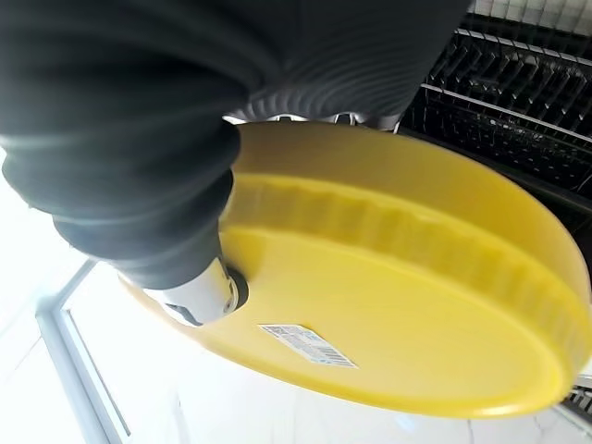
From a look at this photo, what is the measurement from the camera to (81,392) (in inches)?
45.78

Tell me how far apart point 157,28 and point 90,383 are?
59.94 inches

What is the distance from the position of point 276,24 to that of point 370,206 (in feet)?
0.152

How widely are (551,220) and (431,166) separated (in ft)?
0.145

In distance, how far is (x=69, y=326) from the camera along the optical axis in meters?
1.366

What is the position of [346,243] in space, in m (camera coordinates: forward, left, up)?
(0.076, -0.017, -0.002)

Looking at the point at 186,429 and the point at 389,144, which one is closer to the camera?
the point at 389,144

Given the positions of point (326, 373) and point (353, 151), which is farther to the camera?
point (326, 373)

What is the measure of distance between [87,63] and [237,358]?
0.739ft

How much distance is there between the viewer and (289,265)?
4.13 inches

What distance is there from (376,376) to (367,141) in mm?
150

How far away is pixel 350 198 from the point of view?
0.254ft

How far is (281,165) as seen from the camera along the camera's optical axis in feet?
0.274

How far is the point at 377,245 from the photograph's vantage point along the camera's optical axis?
7.5 cm

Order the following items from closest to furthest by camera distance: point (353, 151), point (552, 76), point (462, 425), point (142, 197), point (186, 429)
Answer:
1. point (142, 197)
2. point (353, 151)
3. point (552, 76)
4. point (462, 425)
5. point (186, 429)

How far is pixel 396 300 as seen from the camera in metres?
0.103

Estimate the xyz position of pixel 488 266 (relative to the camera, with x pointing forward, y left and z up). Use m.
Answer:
(0.075, -0.054, -0.008)

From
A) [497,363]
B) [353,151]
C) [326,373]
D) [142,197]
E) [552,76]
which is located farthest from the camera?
[552,76]

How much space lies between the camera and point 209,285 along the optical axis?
0.083 m

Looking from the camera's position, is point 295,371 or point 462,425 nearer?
point 295,371

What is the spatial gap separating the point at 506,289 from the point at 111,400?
4.593ft

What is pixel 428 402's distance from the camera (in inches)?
7.30

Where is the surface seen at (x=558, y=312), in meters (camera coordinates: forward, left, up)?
(0.081, -0.078, -0.021)
